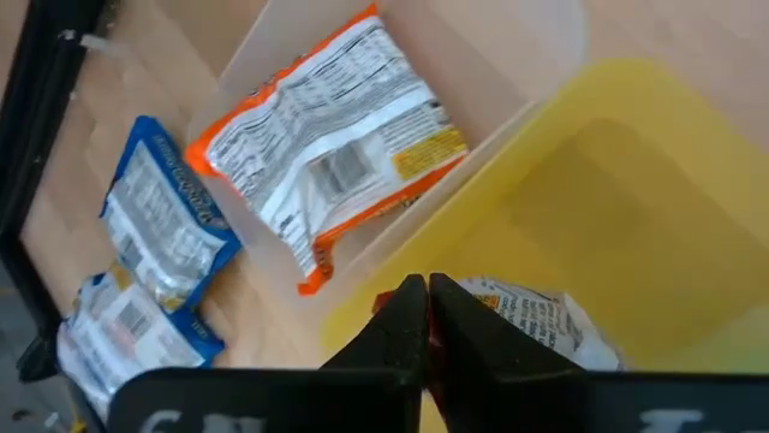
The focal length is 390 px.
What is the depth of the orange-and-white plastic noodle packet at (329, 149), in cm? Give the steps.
Physical size ≈ 11.2 cm
Endpoints: (255, 214), (416, 75)
Apparent size = √((416 - 255)² + (214 - 75)²) = 213 px
Depth = focal length · physical size / apparent size = 390 · 11.2 / 213 = 20.5 cm
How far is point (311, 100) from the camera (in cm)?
20.4
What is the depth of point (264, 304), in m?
0.309
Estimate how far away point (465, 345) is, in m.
0.071
